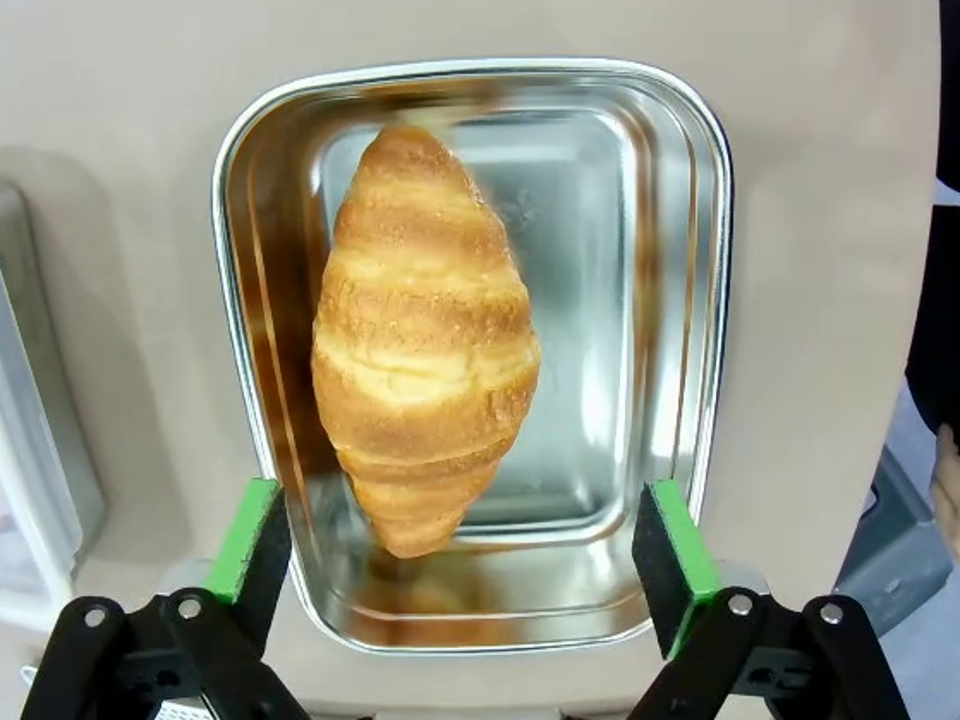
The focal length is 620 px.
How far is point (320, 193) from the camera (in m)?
0.188
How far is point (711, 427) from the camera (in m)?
0.162
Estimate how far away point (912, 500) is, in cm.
84.6
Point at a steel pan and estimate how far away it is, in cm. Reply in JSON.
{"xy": [588, 360], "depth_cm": 21.3}
